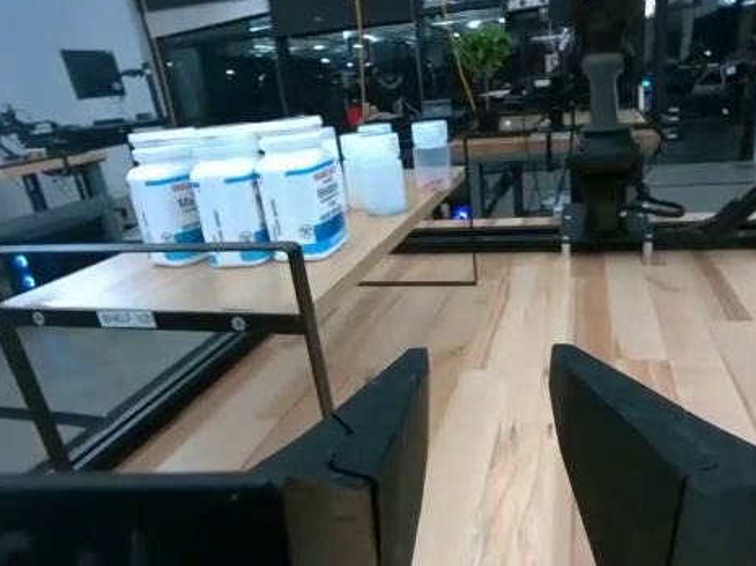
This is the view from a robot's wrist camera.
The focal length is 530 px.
How long is the white bottle @ [306, 210], as best you can tell, in centimetres? Answer: The object referred to as the white bottle @ [306, 210] is roughly 7.4 centimetres long.
What's the camera depth reading for the white bottle @ [306, 210], in centimetres? Answer: Measured from the camera, the white bottle @ [306, 210] is 30.8 centimetres away.
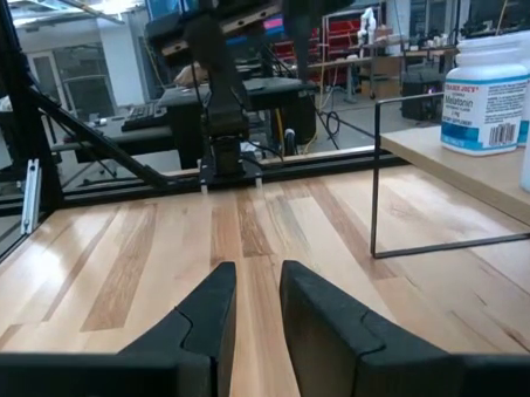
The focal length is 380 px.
What's the camera depth reading for the white bottle @ [488, 81], in centimetres? Answer: Measured from the camera, the white bottle @ [488, 81] is 26.7 centimetres away.
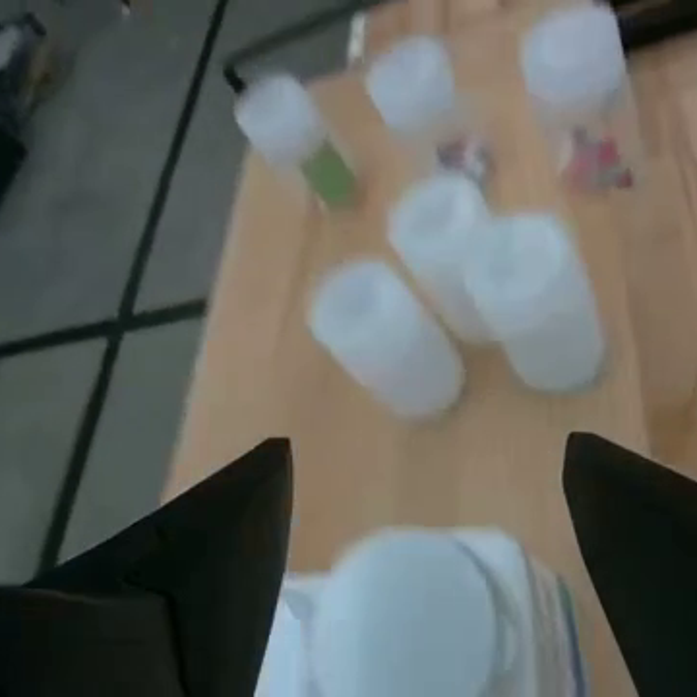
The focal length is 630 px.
What's the camera depth reading for the cap @ [277, 113], in centimetres? Answer: Measured from the camera, the cap @ [277, 113] is 26.9 centimetres away.
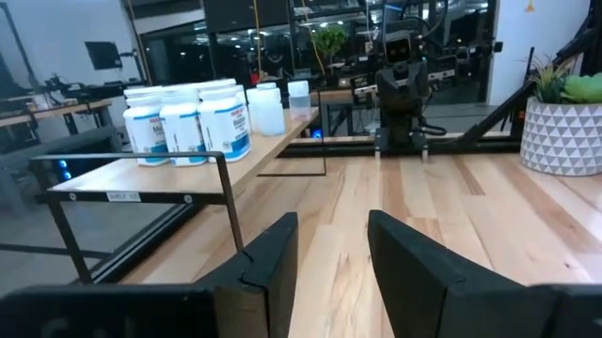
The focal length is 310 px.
What's the camera depth reading for the white bottle @ [227, 132], in centimetres? Answer: Measured from the camera, the white bottle @ [227, 132] is 30.8 centimetres away.
